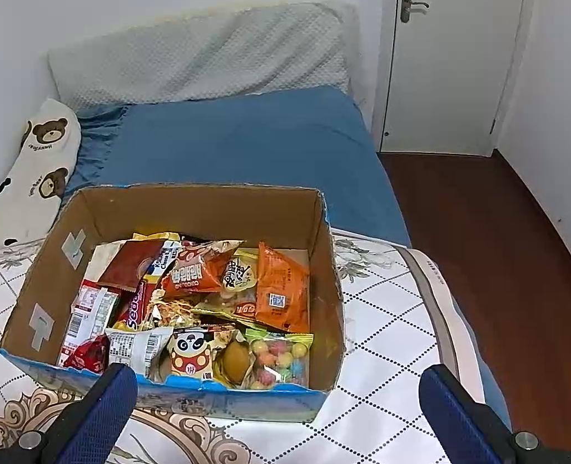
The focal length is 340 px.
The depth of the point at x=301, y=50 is 1.5 meters.
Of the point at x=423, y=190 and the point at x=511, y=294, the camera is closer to the point at x=511, y=294.
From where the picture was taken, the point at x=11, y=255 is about 0.5 meters away.
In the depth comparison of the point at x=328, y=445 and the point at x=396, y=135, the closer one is the point at x=328, y=445.
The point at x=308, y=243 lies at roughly 0.5 meters from the camera.
